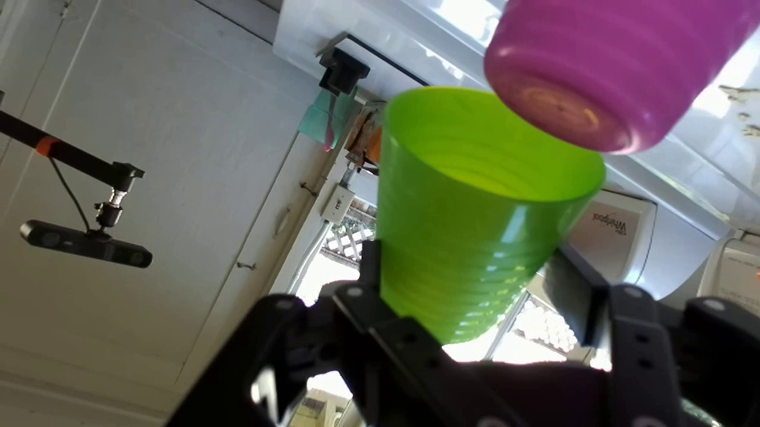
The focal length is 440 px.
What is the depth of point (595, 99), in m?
0.113
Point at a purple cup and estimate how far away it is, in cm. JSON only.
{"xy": [599, 76], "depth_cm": 10.8}
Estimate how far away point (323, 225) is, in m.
1.363
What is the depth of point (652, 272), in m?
0.605
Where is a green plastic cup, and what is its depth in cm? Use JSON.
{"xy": [475, 225], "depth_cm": 12.5}
